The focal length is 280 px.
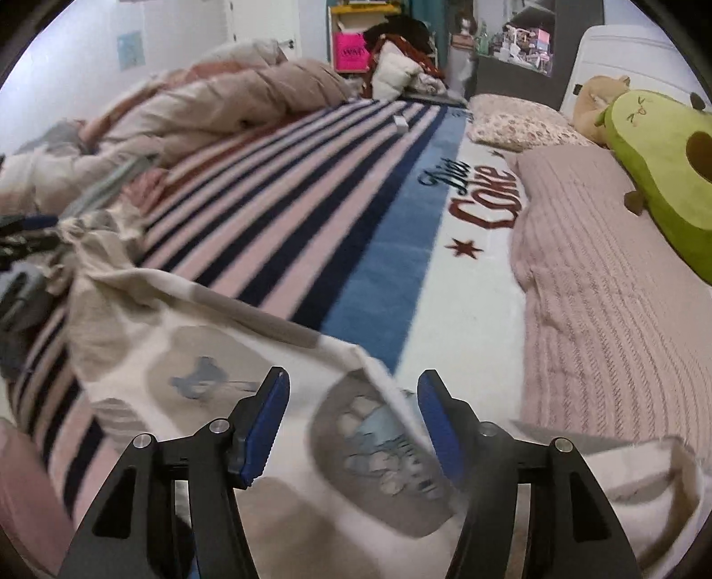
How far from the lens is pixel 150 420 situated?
0.463 ft

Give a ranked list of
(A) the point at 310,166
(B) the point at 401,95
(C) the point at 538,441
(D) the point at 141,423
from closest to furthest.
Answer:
(C) the point at 538,441 < (D) the point at 141,423 < (A) the point at 310,166 < (B) the point at 401,95

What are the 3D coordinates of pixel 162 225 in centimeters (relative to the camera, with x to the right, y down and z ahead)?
(-30.4, -10.6, 35.2)

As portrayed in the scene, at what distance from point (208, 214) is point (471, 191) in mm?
396

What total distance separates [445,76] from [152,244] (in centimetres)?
190.1

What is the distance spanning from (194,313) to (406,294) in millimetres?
192

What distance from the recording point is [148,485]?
0.041 m

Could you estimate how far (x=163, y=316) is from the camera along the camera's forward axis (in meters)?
0.213

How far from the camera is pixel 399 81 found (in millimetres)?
1342

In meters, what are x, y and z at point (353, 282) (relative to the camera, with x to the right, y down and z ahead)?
(-0.003, -0.006, 0.256)

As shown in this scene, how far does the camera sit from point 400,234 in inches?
12.02

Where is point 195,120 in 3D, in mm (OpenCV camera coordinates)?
(-418, -452, 538)

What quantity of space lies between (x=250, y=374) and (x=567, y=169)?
0.469m

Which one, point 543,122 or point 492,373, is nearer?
point 492,373

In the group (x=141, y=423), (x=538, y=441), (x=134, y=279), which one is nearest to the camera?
(x=538, y=441)

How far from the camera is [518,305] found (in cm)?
22.2

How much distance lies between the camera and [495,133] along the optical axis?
521mm

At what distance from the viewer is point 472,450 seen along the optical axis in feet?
0.210

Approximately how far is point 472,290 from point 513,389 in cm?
10.1

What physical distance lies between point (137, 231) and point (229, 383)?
0.995 ft

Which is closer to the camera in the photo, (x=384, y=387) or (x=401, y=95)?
(x=384, y=387)

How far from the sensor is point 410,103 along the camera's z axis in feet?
2.962

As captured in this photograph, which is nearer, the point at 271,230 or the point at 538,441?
the point at 538,441
